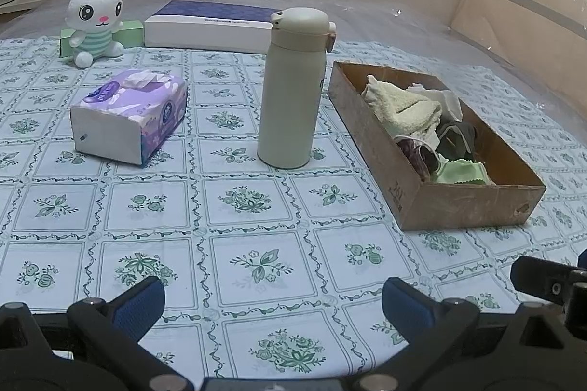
camera-to-purple tissue pack distance ... 35.7 cm
camera-to-cream towel distance ... 49.7 cm
camera-to-white plush rabbit distance ... 54.9 cm
camera-to-brown cardboard box distance ... 36.1 cm
camera-to-green cloth distance ... 37.3 cm
camera-to-cream thermos bottle distance ... 37.4 cm
object width the cream thermos bottle ... 6.6 cm
